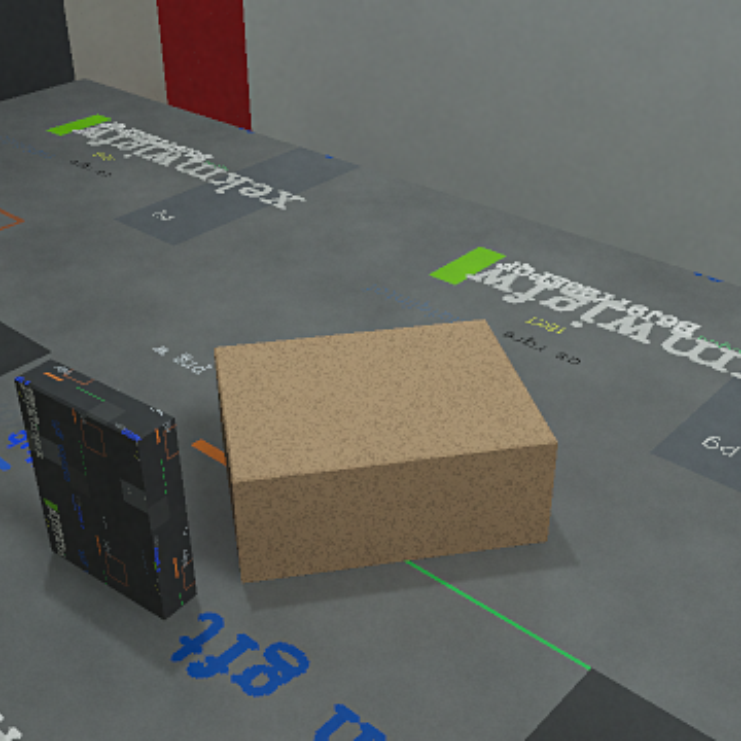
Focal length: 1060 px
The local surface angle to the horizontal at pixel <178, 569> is 90°.
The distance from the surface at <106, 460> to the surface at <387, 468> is 3 inches.
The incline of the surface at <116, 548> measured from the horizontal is 90°.
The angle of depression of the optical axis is 32°.
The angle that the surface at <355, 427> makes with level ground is 0°.
